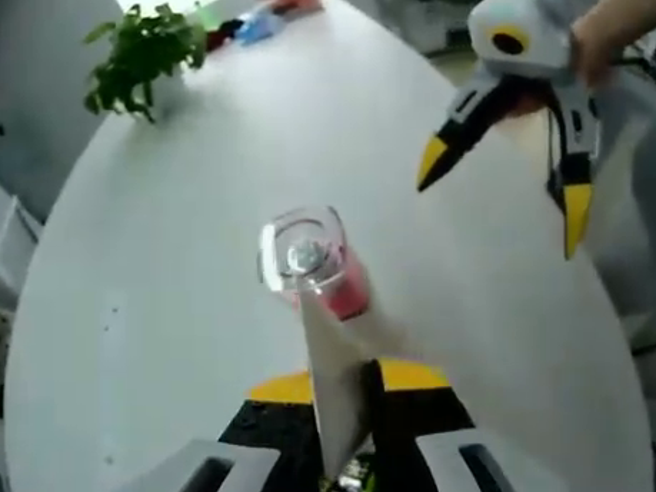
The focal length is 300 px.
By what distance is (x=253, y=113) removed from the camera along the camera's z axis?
20.92 inches

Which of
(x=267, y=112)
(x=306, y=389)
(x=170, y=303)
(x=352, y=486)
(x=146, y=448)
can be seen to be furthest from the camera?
(x=267, y=112)

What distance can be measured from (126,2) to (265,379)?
244.0 centimetres

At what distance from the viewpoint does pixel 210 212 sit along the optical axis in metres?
0.414

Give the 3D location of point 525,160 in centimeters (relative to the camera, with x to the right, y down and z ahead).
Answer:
(23.8, -9.8, 30.1)

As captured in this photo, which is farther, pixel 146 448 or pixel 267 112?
pixel 267 112

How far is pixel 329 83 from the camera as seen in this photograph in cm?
51.1

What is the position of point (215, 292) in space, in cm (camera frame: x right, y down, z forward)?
(-13.2, 5.6, 33.8)

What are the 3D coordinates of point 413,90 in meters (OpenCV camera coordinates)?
(0.138, -0.246, 0.428)

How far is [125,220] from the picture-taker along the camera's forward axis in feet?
1.599

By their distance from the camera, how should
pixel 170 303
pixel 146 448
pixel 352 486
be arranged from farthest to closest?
pixel 170 303, pixel 146 448, pixel 352 486

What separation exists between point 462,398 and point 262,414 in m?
0.203

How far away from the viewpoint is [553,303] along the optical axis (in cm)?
21.9

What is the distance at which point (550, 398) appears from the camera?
0.180 m

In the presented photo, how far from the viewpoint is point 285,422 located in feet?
0.235

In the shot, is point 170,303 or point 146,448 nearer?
point 146,448

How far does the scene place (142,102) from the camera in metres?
0.618

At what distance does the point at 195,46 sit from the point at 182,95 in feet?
0.494

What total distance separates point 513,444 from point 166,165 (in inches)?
26.86

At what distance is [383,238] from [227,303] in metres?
0.185

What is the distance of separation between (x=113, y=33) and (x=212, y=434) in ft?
2.987

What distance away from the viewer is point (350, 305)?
148 millimetres

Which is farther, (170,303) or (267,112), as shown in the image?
(267,112)
